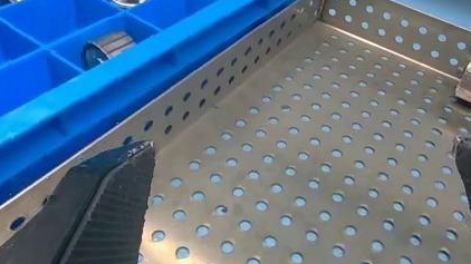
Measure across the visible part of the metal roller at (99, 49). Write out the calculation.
Physical size ≈ 3.2 cm
Endpoints: (83, 58), (129, 35)
Apparent size = √((129 - 83)² + (58 - 35)²) = 51 px
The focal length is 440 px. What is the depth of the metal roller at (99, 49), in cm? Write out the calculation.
Distance from the camera = focal length · physical size / apparent size = 440 · 3.2 / 51 = 27.6 cm
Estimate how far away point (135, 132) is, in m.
0.23
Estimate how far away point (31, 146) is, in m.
0.19
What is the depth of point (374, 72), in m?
0.34
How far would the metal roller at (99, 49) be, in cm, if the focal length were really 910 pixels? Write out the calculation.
Distance from the camera = focal length · physical size / apparent size = 910 · 3.2 / 51 = 57.1 cm
